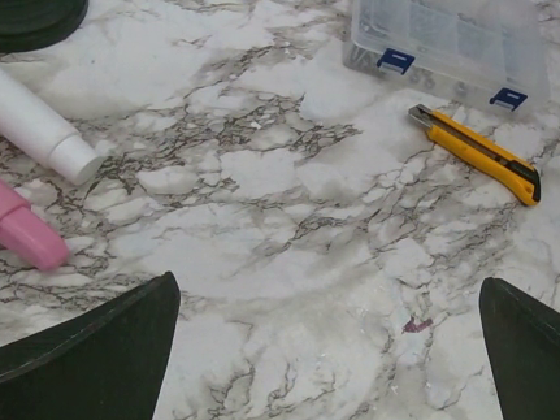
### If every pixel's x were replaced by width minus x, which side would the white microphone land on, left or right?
Right

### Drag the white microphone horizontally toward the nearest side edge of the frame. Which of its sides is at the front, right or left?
Left

